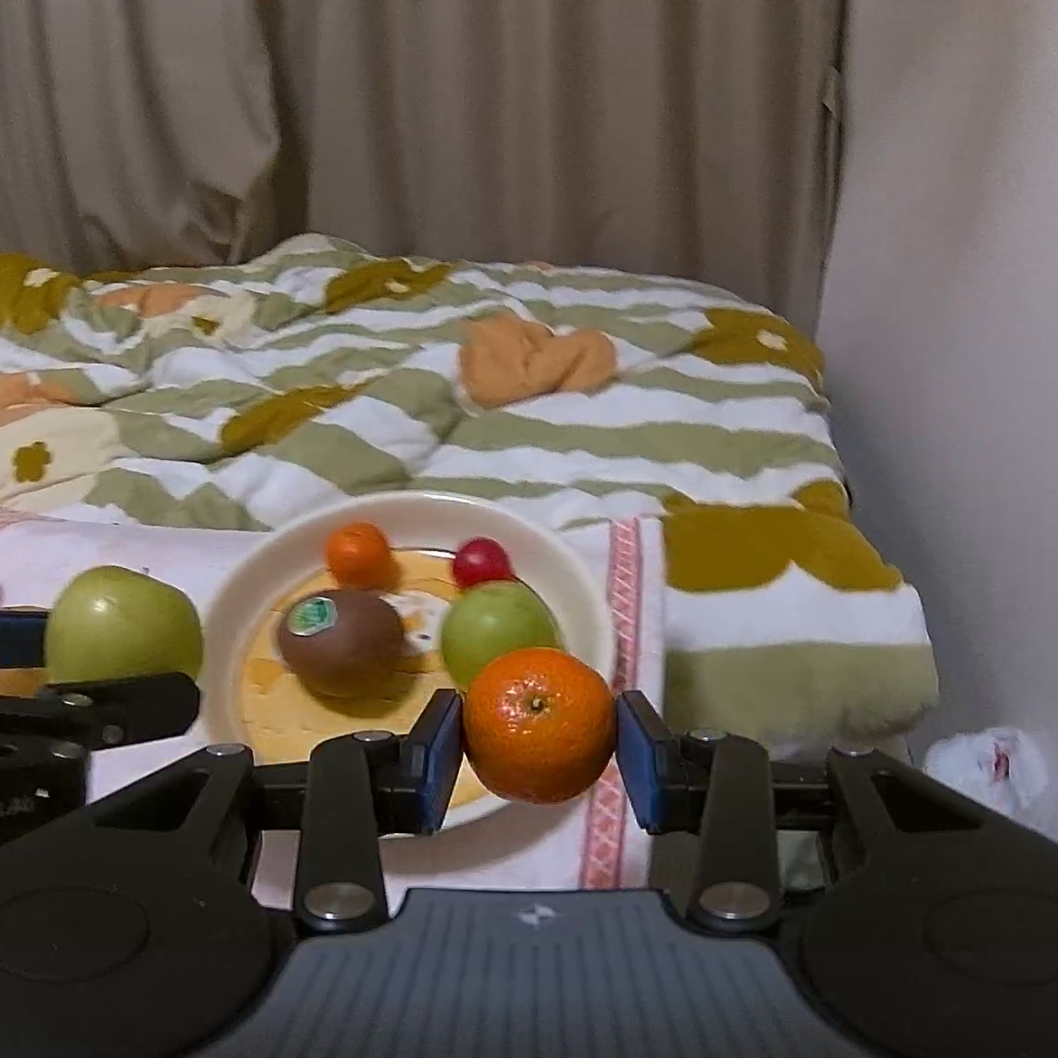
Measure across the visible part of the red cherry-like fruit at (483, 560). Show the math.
Physical size ≈ 3.0 cm
Edges: (452, 566), (509, 556)
Size in the image = √((509 - 452)² + (566 - 556)²) = 58 px
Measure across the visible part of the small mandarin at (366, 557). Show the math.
Physical size ≈ 3.5 cm
Edges: (330, 572), (390, 548)
Size in the image = √((390 - 330)² + (572 - 548)²) = 65 px
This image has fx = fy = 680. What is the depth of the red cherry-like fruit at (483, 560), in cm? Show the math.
Distance from the camera = focal length · physical size / size in the image = 680 · 3.0 / 58 = 35.2 cm
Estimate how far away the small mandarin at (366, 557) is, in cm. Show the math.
Distance from the camera = focal length · physical size / size in the image = 680 · 3.5 / 65 = 36.6 cm
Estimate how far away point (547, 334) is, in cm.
96.1
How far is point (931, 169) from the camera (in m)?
0.71
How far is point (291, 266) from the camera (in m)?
1.17
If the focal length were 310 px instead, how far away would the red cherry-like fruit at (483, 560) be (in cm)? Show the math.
Distance from the camera = focal length · physical size / size in the image = 310 · 3.0 / 58 = 16.0 cm
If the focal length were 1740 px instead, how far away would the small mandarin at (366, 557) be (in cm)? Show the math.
Distance from the camera = focal length · physical size / size in the image = 1740 · 3.5 / 65 = 93.7 cm
